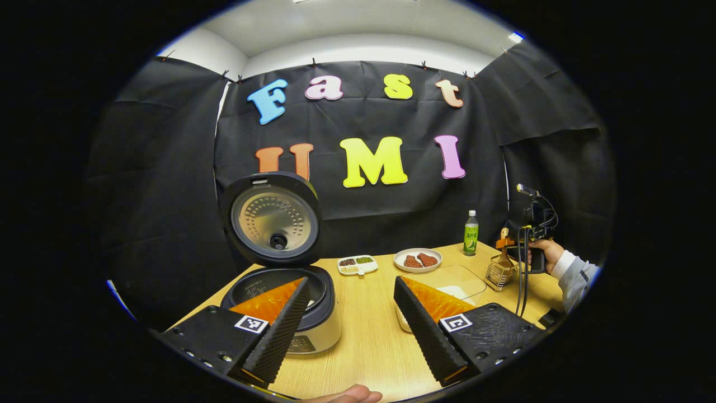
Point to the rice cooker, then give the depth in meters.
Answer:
(323,326), 0.208 meters

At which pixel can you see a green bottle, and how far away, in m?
(471, 233), 0.619 m

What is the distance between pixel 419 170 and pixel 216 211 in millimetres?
1143

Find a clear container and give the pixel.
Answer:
(453,282)

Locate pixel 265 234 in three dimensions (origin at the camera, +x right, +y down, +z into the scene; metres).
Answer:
(-0.202, 0.079, 0.355)

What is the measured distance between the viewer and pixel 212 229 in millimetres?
700

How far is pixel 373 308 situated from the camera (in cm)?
39.9

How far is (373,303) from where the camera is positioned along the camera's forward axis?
42.4cm

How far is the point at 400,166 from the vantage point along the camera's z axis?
0.931 meters

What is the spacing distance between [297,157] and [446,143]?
33.34 inches

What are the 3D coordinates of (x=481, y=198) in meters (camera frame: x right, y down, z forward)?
(0.785, -0.036, 0.922)

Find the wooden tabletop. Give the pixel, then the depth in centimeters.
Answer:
(369,336), 28.5 centimeters

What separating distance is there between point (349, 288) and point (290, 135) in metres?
0.878

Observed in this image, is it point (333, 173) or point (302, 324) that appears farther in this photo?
point (333, 173)

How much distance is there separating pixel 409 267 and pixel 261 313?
617 millimetres

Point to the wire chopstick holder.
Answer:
[499, 272]

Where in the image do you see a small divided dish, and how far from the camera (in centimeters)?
(357, 264), 68.7 centimeters

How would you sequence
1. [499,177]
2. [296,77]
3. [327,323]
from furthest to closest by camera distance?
[499,177] → [296,77] → [327,323]

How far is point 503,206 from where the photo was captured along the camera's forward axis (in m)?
0.900

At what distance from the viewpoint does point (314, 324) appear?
197 mm

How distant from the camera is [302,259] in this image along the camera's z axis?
1.206ft

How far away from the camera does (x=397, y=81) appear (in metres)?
0.862

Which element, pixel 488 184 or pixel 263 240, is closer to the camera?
pixel 263 240
